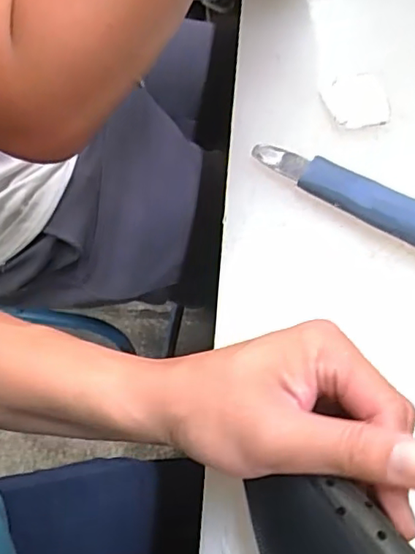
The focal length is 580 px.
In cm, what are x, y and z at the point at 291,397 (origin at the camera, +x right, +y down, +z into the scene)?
(3.8, 5.4, 25.8)

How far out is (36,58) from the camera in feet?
1.13

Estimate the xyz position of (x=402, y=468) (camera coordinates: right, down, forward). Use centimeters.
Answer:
(7.7, 7.6, 22.3)

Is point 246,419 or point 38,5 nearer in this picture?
point 246,419

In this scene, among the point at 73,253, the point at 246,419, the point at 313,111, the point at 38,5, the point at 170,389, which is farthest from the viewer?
the point at 73,253

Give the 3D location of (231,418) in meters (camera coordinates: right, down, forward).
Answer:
(0.010, 0.062, 0.249)

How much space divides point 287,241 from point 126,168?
26.0 cm

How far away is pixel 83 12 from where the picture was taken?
33.2 centimetres

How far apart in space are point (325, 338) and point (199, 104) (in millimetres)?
599

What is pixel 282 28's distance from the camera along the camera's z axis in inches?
20.85

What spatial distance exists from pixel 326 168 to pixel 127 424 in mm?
240

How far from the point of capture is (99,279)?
0.63 meters

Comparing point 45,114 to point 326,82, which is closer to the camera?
point 45,114

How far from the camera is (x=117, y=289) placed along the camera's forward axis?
63.5 cm

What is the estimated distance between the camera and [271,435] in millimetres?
241

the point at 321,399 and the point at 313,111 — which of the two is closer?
the point at 321,399

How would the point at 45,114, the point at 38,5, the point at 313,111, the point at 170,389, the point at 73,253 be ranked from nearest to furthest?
the point at 170,389, the point at 38,5, the point at 45,114, the point at 313,111, the point at 73,253

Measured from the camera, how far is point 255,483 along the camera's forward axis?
10.16 inches

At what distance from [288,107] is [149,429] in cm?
30.7

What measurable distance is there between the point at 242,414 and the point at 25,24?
0.799 feet

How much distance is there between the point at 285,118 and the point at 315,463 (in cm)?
31.5

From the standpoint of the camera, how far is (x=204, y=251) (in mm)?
630

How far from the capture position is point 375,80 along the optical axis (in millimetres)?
495
